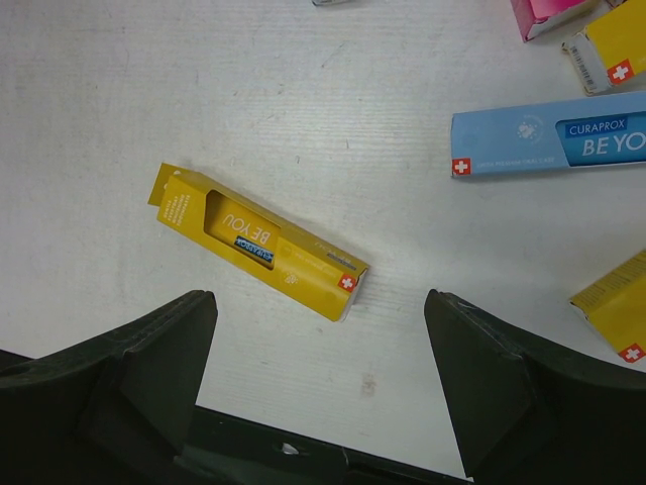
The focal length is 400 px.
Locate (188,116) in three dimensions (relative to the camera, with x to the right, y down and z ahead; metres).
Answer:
(-0.107, -0.100, 0.318)

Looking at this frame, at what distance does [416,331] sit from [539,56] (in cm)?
19.8

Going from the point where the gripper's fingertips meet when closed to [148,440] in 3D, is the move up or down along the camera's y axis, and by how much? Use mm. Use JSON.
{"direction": "down", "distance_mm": 29}

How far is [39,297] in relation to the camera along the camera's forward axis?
394mm

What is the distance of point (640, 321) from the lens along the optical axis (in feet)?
0.710

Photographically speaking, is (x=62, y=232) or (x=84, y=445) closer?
(x=84, y=445)

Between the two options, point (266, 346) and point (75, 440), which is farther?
point (266, 346)

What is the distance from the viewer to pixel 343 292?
10.37 inches

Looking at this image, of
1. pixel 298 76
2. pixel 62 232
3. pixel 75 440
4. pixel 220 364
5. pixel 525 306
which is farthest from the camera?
pixel 62 232

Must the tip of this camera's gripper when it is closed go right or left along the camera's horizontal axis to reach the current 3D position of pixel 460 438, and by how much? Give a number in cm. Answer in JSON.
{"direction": "right", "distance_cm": 4.3}

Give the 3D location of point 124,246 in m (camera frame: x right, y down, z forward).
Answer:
(-0.176, 0.004, 0.355)

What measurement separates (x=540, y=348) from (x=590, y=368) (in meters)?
0.014

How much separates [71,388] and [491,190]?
0.256 m

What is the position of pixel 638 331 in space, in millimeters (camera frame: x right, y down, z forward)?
(176, 50, 217)

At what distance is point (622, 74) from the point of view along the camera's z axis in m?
0.204

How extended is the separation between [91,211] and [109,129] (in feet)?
0.251

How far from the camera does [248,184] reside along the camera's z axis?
1.021ft

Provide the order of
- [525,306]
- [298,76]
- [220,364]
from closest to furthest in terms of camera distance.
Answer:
[525,306]
[298,76]
[220,364]

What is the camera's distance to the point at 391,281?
29.0 centimetres

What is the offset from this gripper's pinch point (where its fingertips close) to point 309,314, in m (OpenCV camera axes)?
(-0.006, 0.039, 0.163)

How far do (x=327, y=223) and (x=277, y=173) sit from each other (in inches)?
2.16

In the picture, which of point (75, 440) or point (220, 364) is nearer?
point (75, 440)

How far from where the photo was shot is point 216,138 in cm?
31.4

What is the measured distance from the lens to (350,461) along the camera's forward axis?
12.58 inches

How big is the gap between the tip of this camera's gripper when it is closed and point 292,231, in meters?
0.141

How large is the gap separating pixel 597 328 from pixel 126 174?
1.193 ft

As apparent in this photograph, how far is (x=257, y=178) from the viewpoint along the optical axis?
30.8cm
